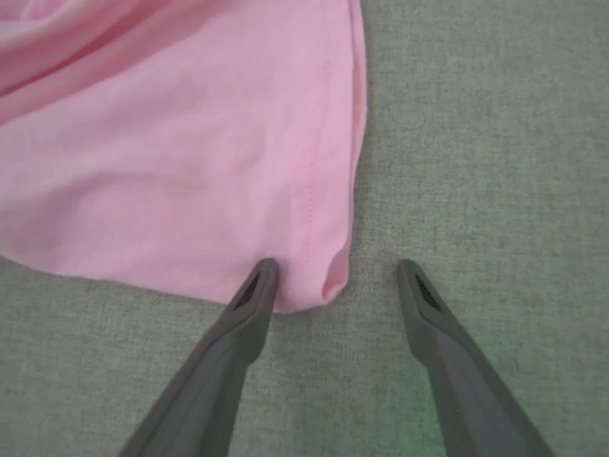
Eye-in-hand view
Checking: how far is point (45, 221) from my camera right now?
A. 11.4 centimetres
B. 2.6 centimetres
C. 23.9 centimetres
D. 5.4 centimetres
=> A
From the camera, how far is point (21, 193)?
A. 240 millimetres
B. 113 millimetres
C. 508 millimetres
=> B
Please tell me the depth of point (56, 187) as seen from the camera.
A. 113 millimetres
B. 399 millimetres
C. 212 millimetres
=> A
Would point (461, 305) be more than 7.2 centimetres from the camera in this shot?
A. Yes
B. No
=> A
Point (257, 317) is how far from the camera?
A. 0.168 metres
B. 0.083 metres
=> B
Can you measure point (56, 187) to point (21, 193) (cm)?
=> 1.2 centimetres
